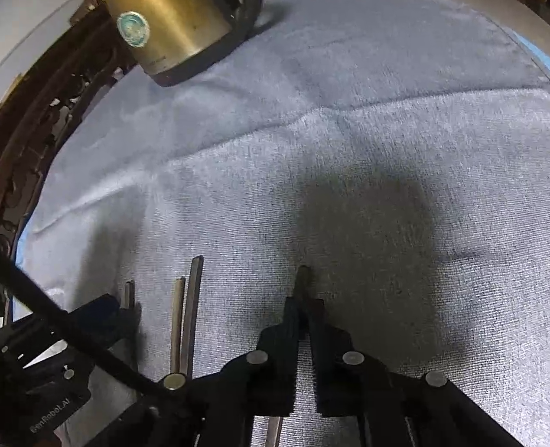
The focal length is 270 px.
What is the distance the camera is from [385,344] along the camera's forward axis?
0.345 ft

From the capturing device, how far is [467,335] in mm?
91

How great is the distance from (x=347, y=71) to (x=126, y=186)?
0.22m

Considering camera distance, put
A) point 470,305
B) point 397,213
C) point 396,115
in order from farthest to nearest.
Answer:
point 396,115 → point 397,213 → point 470,305

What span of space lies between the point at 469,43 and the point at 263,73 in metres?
0.20

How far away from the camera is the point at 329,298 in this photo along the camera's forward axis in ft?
0.41

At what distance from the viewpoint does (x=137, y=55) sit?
9.77 inches

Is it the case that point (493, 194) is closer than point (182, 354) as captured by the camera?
Yes

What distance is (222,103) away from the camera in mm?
220

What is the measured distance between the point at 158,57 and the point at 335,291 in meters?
0.31

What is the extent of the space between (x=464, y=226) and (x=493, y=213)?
0.02m

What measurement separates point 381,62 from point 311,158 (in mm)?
113

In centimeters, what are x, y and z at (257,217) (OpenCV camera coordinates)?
(-1.0, -0.3, 15.7)

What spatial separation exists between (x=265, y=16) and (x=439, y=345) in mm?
411

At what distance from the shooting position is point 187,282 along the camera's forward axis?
0.519 feet

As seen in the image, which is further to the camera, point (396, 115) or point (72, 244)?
point (72, 244)

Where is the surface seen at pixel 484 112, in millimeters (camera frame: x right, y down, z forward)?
(139, -79, 127)

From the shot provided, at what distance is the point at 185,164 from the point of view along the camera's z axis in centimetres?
20.3

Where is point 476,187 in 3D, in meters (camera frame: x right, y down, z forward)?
(0.109, -0.021, 0.114)

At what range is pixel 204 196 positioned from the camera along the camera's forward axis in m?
0.18

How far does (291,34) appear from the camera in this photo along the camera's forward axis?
0.787 ft

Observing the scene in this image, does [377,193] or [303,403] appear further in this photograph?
[377,193]

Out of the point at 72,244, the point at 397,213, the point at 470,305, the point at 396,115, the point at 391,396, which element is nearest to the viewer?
the point at 391,396
